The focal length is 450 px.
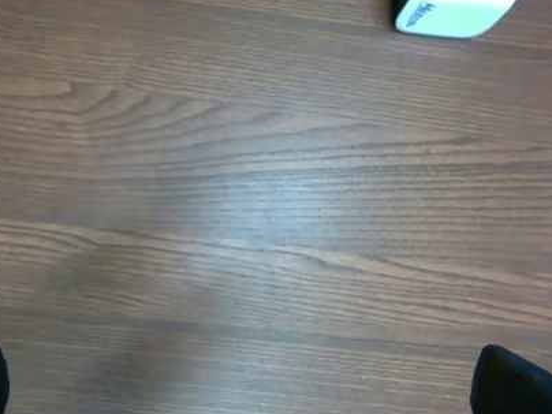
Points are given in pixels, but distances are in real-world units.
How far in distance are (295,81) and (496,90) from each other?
19.6 cm

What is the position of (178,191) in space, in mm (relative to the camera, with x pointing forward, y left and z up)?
(377, 85, 13)

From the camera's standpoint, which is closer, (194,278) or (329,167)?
(194,278)

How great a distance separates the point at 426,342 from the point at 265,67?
28.4 cm

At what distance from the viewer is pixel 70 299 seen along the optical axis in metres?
0.351

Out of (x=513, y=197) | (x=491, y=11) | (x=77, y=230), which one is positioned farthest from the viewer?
(x=513, y=197)

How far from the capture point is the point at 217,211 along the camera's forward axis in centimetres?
38.2

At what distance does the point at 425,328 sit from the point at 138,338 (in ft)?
0.824

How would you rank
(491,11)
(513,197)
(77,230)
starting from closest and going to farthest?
1. (77,230)
2. (491,11)
3. (513,197)

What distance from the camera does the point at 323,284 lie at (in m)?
0.393

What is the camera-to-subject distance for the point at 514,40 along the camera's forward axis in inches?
17.87

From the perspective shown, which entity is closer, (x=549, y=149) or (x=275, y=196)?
(x=275, y=196)

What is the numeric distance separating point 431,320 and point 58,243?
0.331 metres

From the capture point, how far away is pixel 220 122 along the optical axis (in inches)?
15.36

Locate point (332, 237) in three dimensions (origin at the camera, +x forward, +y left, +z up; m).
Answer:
(0.399, -0.049, -0.027)

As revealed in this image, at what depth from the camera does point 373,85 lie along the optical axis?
1.382 feet

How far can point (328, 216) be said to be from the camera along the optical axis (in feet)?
1.312

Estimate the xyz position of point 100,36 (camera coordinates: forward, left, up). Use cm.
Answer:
(37.8, 15.5, 15.0)

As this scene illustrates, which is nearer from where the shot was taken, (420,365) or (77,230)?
(77,230)

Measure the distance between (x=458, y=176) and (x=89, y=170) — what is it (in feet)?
1.089

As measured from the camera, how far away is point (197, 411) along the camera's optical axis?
14.25 inches

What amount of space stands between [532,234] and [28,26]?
49.3cm

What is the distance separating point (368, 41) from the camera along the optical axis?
425 mm
